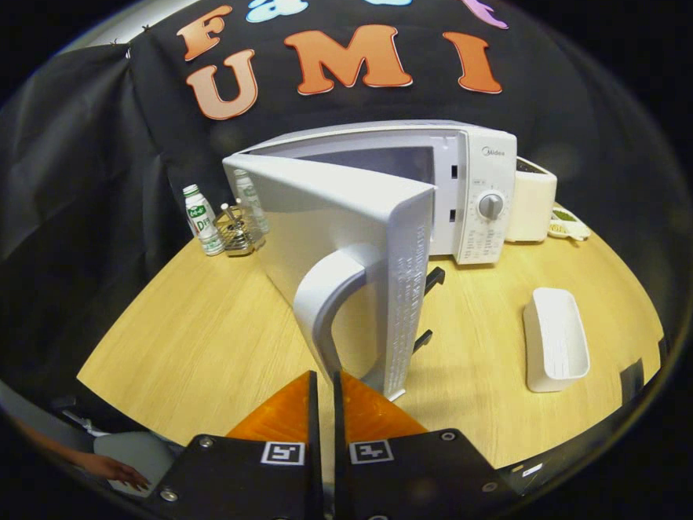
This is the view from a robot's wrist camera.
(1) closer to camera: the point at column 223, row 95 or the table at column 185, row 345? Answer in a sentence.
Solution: Of the point at column 223, row 95 and the table at column 185, row 345, the camera is closer to the table at column 185, row 345.
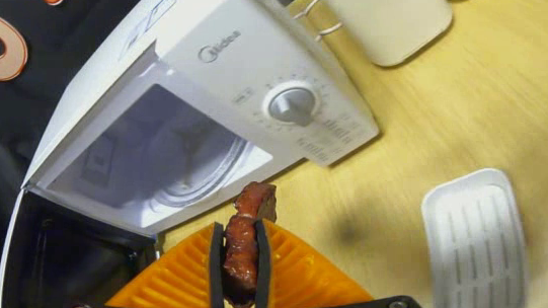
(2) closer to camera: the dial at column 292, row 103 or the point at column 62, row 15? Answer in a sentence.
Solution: Of the dial at column 292, row 103 and the point at column 62, row 15, the camera is closer to the dial at column 292, row 103.
